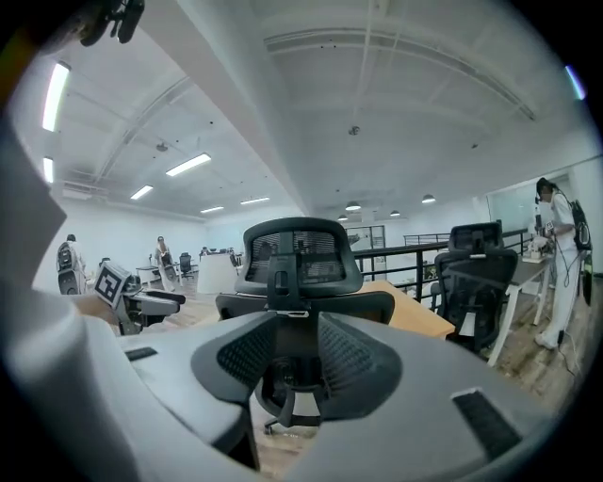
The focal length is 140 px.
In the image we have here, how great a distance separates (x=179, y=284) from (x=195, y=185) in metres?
3.413

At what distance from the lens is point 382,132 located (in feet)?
8.193

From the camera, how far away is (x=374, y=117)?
2.107 metres

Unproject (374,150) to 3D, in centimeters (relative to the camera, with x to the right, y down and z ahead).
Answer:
(192.2, -236.5, 314.5)

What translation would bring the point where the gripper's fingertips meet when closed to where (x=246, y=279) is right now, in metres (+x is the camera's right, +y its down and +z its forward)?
(-0.151, 0.060, 0.276)

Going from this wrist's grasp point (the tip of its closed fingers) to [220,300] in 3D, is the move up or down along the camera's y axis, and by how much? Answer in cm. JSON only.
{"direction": "down", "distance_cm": 12.1}

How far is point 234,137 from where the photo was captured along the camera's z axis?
8.454 ft

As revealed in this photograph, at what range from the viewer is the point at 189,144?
2.377 meters

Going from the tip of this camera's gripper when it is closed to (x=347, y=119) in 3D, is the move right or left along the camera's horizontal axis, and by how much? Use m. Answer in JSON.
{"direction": "right", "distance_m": 0.897}

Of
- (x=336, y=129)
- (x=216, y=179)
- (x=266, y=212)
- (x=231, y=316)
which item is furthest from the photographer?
(x=266, y=212)

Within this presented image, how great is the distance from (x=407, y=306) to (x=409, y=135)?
3927 millimetres

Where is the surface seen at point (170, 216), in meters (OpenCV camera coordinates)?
(-5.413, -0.929, 4.564)

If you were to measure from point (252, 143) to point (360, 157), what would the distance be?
3421mm

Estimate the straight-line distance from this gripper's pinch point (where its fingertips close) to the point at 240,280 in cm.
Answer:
32.7

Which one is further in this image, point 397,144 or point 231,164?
point 231,164

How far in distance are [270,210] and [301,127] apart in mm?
3676

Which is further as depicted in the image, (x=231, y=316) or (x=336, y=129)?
(x=336, y=129)

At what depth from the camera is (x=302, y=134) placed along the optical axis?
2615 mm

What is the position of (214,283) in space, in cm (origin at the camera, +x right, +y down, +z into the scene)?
(-40.2, 20.4, 57.7)

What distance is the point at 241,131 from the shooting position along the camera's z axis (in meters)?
0.996

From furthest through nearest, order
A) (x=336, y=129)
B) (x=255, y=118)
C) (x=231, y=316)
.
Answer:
(x=336, y=129) > (x=255, y=118) > (x=231, y=316)

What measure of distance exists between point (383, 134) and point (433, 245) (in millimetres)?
2893

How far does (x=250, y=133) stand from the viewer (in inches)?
41.22

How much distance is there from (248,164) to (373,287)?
4196 millimetres

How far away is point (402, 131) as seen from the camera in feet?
7.755

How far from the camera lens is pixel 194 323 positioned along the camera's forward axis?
1763mm

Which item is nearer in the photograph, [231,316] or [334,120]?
[231,316]
